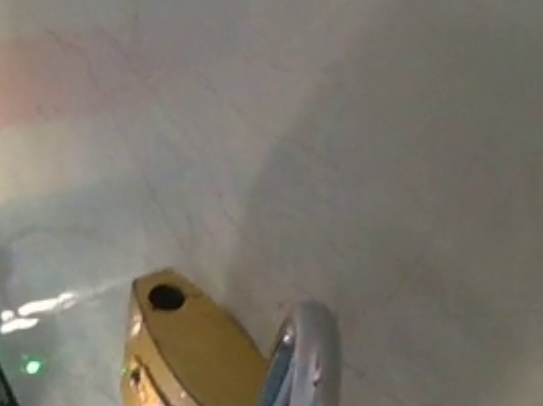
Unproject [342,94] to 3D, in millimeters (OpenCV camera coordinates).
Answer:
(10, -15, 114)

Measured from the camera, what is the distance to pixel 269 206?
138 mm

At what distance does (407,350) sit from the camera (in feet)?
0.375

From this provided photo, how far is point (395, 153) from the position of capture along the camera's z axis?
107mm

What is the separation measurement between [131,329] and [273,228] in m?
0.047

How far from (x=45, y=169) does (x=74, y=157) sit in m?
0.032

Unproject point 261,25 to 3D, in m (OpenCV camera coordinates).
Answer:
(-0.002, -0.028, 0.127)

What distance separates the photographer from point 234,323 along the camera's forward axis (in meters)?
0.159

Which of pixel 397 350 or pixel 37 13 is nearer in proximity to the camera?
pixel 397 350

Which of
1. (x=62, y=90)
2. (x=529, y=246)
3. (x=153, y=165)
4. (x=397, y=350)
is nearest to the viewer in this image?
(x=529, y=246)

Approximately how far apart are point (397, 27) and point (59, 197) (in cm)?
16.6

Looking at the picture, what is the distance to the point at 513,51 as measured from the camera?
0.284ft

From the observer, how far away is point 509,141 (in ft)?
0.295

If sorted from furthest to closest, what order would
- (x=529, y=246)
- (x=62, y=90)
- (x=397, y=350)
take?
(x=62, y=90) > (x=397, y=350) > (x=529, y=246)

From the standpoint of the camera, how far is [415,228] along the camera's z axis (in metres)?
0.107

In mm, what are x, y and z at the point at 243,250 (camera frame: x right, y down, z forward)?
(-5, 9, 150)

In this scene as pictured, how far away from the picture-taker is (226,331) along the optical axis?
0.157m

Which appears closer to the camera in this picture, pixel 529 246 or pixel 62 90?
pixel 529 246

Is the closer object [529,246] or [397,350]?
[529,246]

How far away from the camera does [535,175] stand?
0.088 meters

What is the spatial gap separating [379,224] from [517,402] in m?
0.030

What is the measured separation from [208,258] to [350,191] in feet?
0.179
